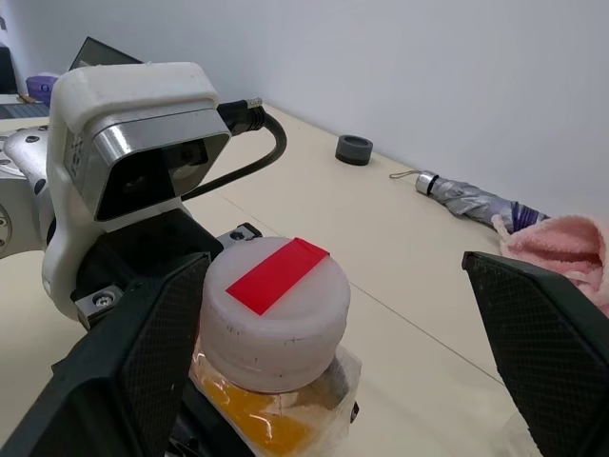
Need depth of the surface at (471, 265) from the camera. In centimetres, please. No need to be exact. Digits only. 10
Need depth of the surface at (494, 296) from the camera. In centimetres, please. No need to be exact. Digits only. 9
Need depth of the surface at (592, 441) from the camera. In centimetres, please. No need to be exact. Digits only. 6
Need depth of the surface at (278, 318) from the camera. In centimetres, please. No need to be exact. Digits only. 9
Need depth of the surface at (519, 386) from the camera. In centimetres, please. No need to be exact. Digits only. 8
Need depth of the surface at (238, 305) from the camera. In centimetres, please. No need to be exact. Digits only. 10
